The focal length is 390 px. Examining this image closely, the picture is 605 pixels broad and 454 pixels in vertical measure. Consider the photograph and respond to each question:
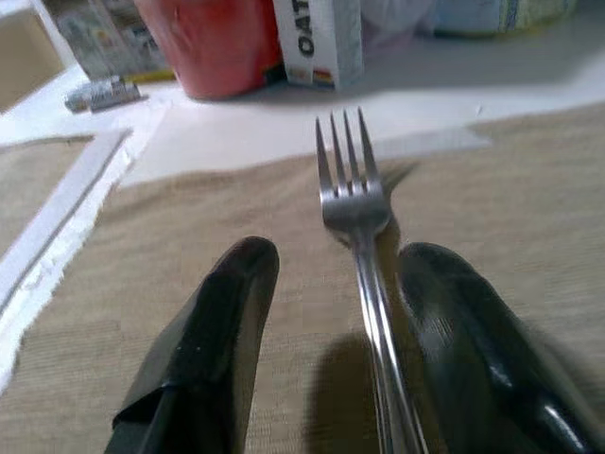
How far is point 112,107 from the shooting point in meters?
0.323

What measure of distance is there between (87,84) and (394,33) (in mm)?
282

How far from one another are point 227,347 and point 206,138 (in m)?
0.192

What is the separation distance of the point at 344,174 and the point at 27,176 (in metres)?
0.207

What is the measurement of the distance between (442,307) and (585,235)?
0.075 meters

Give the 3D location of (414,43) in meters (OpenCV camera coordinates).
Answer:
(0.082, -0.139, 0.288)

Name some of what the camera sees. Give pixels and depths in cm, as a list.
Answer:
- silver fork [354,189]: 15.4 cm

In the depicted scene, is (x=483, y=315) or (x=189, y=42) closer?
(x=483, y=315)

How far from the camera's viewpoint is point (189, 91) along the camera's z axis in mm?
292

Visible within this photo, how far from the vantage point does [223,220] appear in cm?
16.2

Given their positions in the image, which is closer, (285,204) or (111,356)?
(111,356)

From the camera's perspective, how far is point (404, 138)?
186 mm

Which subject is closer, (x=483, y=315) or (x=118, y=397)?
(x=483, y=315)

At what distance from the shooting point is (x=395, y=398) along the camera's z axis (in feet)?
0.315

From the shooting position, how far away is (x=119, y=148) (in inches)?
9.78

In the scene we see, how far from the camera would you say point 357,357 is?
10.3 centimetres

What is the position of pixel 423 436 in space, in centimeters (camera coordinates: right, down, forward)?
(2.8, 5.1, 9.1)

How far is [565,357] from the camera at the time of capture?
0.092 metres
